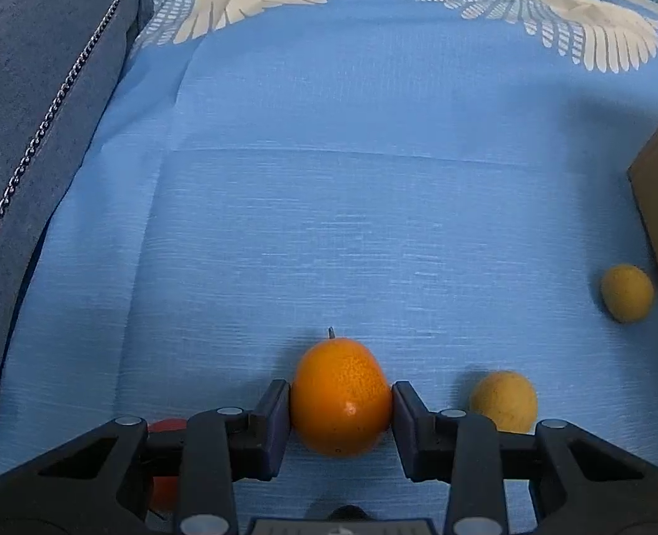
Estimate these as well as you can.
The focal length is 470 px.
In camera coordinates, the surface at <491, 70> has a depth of 27.3 cm.
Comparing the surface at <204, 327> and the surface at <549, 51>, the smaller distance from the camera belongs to the surface at <204, 327>.
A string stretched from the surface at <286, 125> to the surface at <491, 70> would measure 14.3 cm.
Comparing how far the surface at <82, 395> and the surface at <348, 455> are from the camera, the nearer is the surface at <348, 455>.
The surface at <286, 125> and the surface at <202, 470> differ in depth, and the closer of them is the surface at <202, 470>.
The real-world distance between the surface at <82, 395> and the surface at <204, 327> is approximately 6.2 cm.
